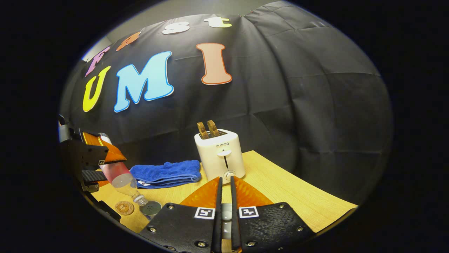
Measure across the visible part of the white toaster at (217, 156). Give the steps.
Actual span ≈ 10.8 cm
Edges: (201, 161), (241, 151)
Span in the image = √((241 - 201)² + (161 - 151)²) = 41 px
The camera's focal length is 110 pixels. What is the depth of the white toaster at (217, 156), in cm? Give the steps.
Depth = focal length · actual span / span in the image = 110 · 10.8 / 41 = 29.0 cm
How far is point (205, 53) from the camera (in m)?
0.427
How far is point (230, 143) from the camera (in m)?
0.272
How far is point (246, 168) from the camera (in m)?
0.360
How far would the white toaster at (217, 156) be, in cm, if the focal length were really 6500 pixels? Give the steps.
Depth = focal length · actual span / span in the image = 6500 · 10.8 / 41 = 1712.2 cm
